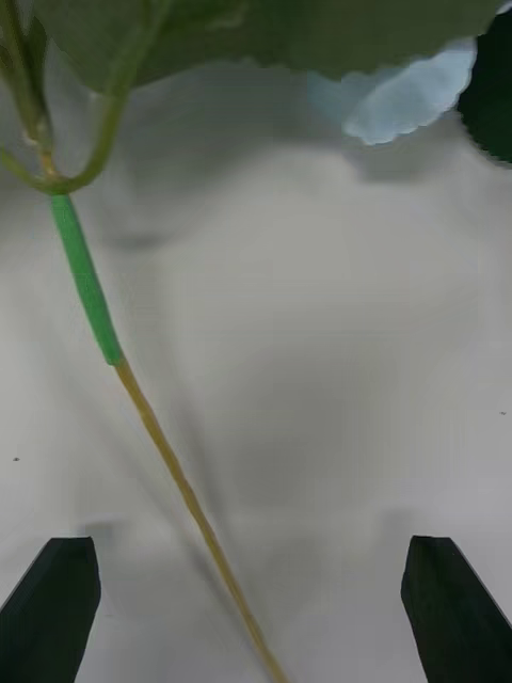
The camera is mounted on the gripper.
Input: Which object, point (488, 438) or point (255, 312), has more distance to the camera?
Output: point (488, 438)
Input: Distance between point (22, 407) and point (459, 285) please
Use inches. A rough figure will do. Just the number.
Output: 5
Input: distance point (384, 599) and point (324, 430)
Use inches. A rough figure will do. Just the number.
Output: 3
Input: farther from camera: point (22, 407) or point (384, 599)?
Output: point (384, 599)
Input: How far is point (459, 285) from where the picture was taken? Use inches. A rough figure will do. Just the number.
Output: 5
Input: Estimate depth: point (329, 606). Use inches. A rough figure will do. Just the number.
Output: 5
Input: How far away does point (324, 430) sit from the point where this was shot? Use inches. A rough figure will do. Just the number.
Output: 5
